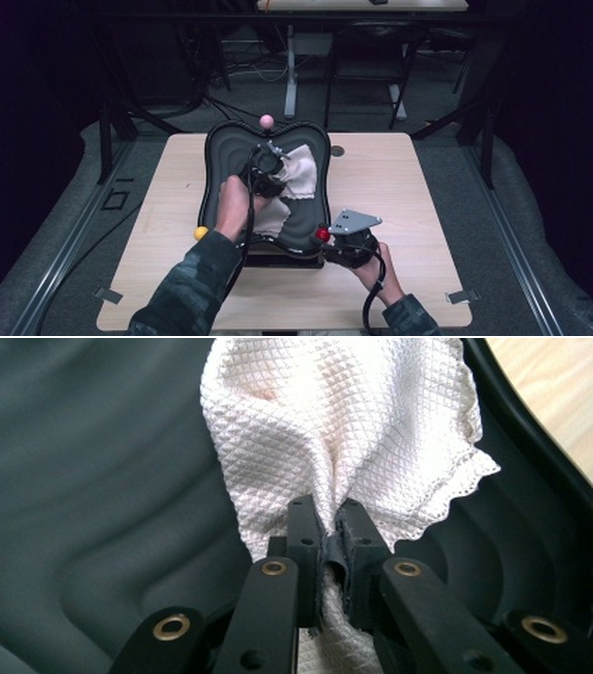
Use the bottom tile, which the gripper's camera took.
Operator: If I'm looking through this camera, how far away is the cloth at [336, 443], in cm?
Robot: 10.2 cm.
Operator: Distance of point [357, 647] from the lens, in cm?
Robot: 8.0 cm.
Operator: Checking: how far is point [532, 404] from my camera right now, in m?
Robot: 0.288 m.
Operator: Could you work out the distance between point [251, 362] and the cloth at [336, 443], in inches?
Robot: 1.6 in.
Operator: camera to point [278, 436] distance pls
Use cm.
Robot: 10.1 cm.
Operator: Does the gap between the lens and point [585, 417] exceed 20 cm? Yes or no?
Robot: Yes.
